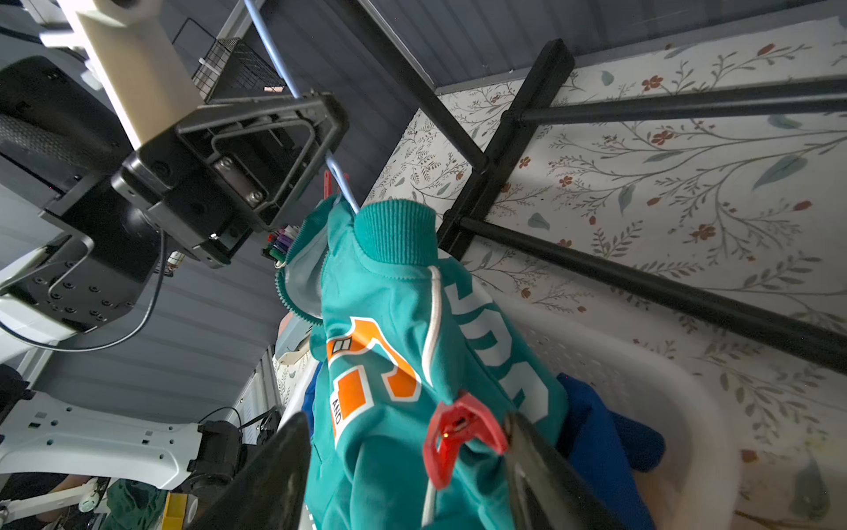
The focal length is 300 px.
The off-center distance of the white laundry basket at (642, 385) from the gripper centerline is 4.7 in to the right.
Counting only the direction the gripper points, the white laundry basket is ahead of the jaw tips by 1.9 in.
